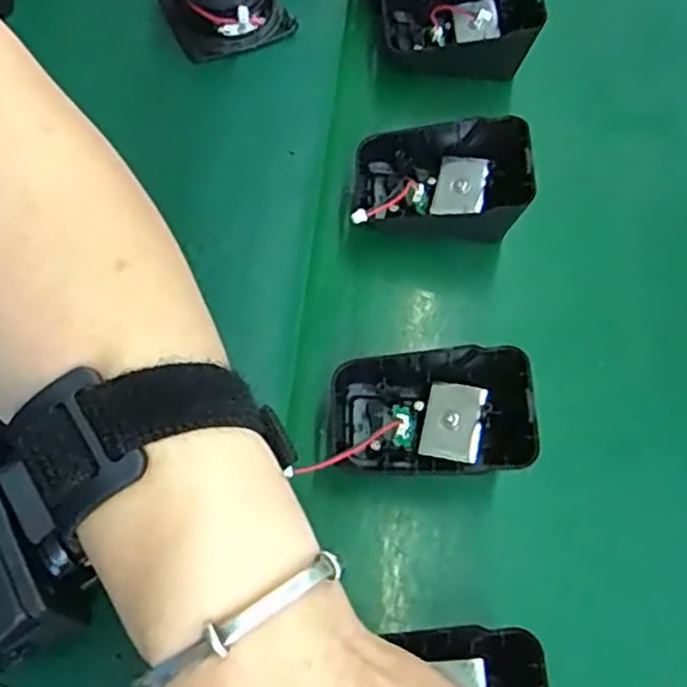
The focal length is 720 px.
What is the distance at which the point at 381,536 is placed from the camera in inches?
10.24

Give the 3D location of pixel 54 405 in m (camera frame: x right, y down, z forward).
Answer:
(-0.076, 0.016, 0.188)

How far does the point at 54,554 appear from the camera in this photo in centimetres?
20.2

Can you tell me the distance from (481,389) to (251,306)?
101mm

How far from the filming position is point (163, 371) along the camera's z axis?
0.639ft

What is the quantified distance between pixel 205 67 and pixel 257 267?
0.324 feet

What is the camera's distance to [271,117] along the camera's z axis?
1.039ft

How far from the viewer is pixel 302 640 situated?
177 millimetres

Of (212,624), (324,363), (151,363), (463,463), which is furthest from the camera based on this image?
(324,363)

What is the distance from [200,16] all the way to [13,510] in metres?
0.226

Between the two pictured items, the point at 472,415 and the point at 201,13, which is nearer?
the point at 472,415

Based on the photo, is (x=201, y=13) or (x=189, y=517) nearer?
(x=189, y=517)

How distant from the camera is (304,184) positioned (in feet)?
1.019

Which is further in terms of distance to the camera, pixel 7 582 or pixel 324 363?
pixel 324 363

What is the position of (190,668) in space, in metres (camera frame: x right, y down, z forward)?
(-0.036, 0.077, 0.170)

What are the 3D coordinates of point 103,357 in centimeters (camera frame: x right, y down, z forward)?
(-6.5, 0.4, 19.3)

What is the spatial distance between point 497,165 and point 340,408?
0.118 metres

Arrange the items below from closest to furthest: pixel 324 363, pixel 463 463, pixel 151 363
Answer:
pixel 151 363 < pixel 463 463 < pixel 324 363

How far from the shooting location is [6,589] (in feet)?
0.646

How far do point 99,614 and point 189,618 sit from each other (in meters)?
0.069

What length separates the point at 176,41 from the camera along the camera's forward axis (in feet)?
1.072

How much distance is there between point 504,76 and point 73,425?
0.862 feet

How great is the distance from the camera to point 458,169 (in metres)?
0.304
